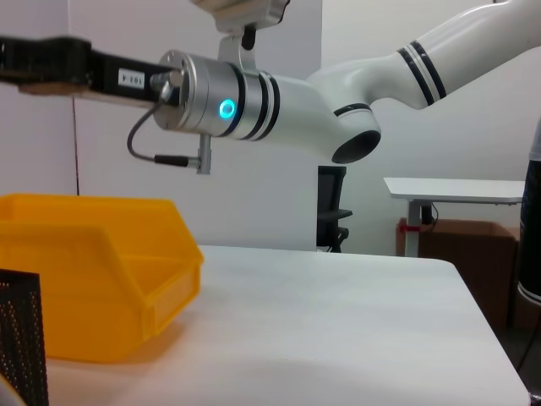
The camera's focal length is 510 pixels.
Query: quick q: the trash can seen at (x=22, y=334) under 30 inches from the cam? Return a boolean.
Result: true
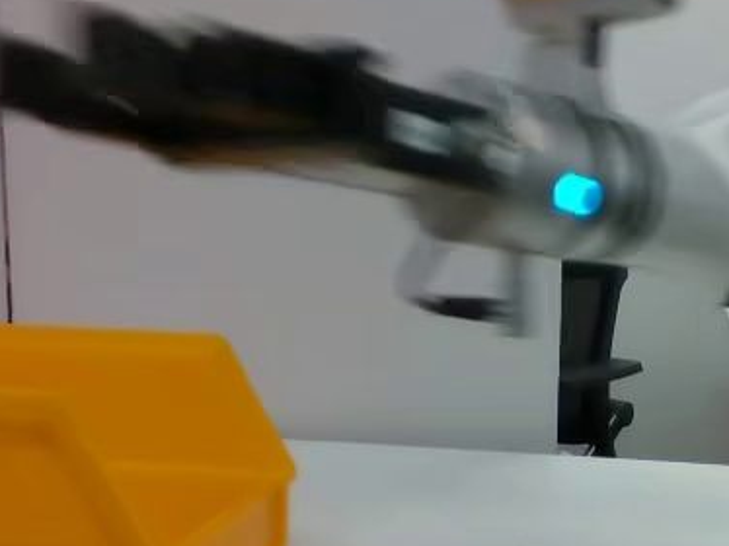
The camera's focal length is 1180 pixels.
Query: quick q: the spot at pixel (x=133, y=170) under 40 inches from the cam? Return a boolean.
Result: true
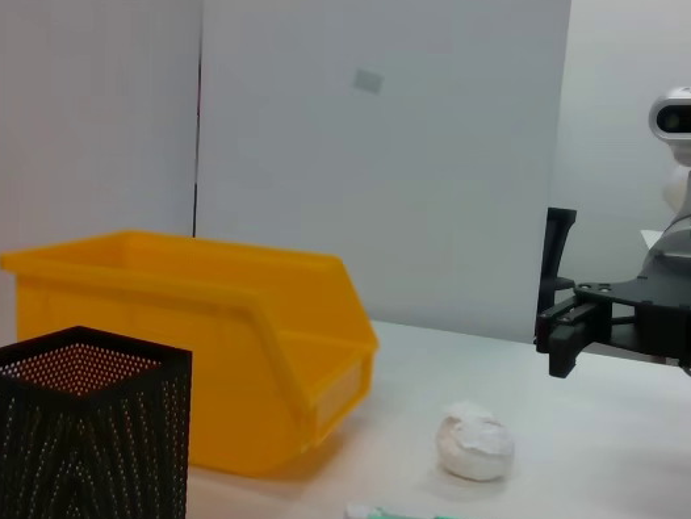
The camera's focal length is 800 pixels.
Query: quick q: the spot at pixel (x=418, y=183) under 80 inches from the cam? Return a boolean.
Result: true
